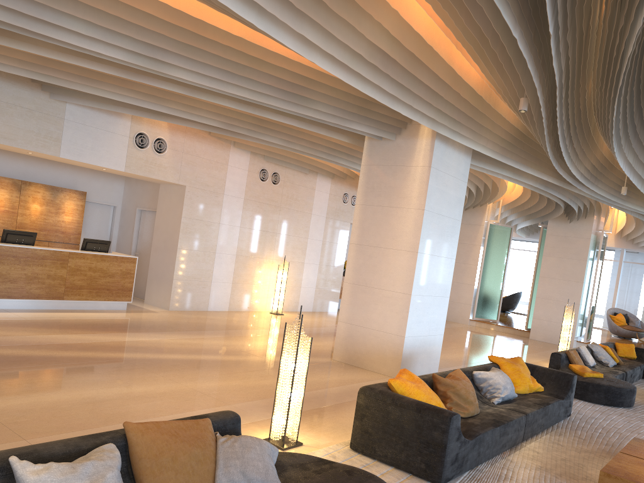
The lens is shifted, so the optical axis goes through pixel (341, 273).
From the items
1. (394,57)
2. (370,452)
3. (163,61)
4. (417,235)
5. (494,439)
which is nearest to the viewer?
(370,452)

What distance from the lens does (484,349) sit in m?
12.8

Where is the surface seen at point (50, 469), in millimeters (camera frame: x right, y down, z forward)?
(-1257, 846, 2411)

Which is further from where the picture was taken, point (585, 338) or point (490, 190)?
point (585, 338)

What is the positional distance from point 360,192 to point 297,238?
19.0 ft

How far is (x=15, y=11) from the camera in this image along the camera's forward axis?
5.63 meters

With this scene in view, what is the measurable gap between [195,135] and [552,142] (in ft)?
23.1

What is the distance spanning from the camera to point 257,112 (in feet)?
26.4

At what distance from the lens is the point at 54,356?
6.56m

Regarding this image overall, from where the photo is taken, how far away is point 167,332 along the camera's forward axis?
914cm

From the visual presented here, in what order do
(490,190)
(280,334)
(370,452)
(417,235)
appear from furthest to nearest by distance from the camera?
(490,190), (280,334), (417,235), (370,452)

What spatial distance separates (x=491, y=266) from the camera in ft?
59.4

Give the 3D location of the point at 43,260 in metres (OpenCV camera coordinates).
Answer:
(-5.02, -0.23, 9.41)

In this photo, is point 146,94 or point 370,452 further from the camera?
point 146,94

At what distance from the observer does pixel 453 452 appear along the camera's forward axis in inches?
173

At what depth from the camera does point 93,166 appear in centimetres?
1015

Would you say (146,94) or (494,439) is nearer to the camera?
(494,439)

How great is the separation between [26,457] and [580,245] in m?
15.8

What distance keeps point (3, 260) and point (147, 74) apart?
13.5ft

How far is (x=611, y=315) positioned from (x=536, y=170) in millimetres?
12202

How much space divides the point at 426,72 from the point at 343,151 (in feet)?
16.0

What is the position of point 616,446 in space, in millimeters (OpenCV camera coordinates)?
(3078, 1936, 6236)

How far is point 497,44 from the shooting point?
495 centimetres
